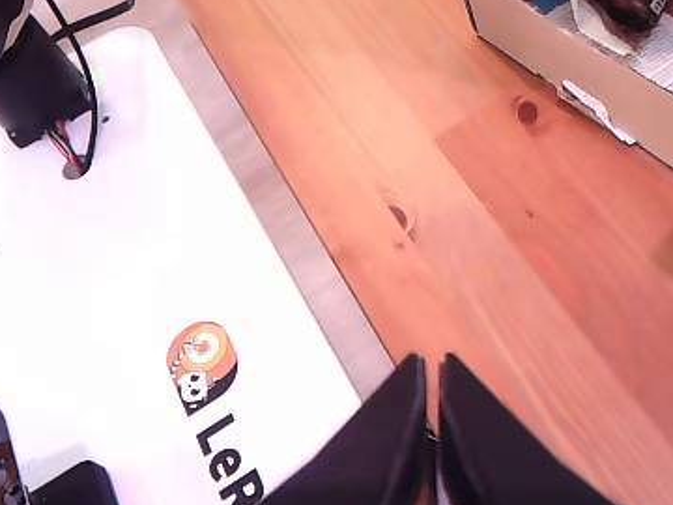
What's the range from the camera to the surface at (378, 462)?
About 0.096 m.
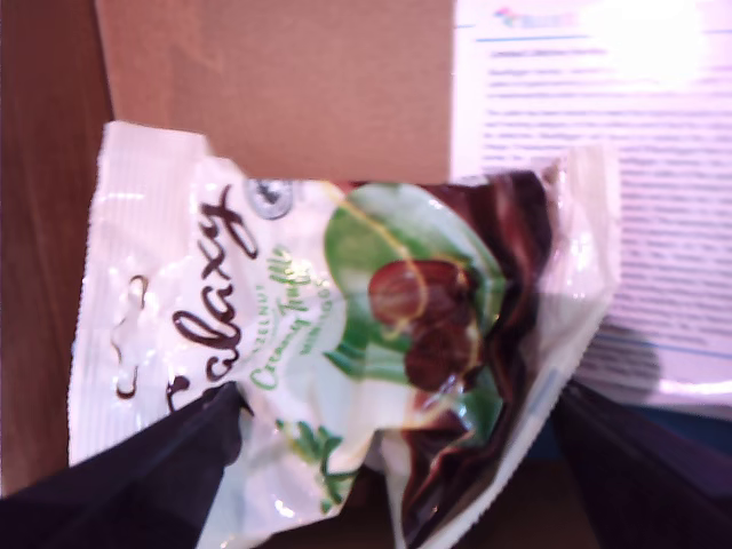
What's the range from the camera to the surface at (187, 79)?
About 0.172 m.
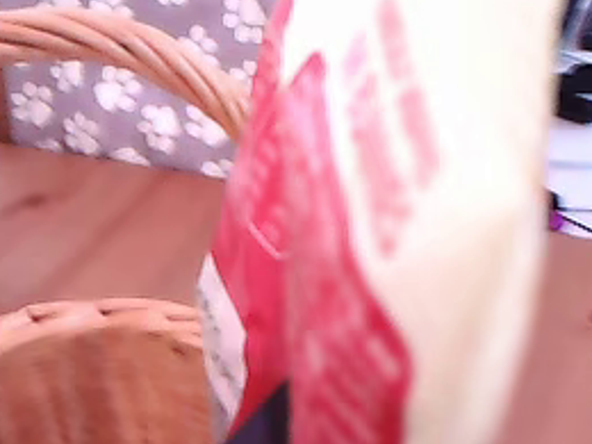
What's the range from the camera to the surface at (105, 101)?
About 0.720 m.
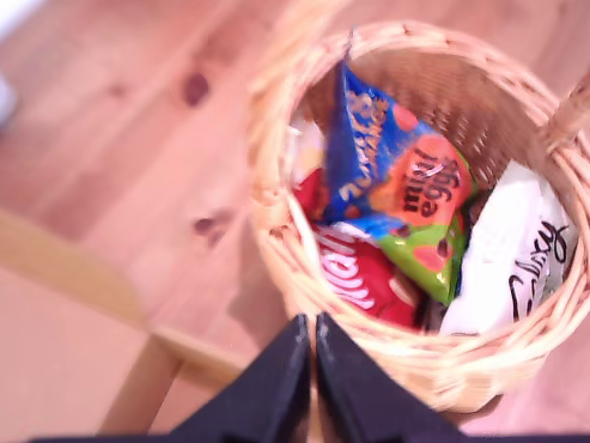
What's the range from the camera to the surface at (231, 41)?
About 0.515 m.
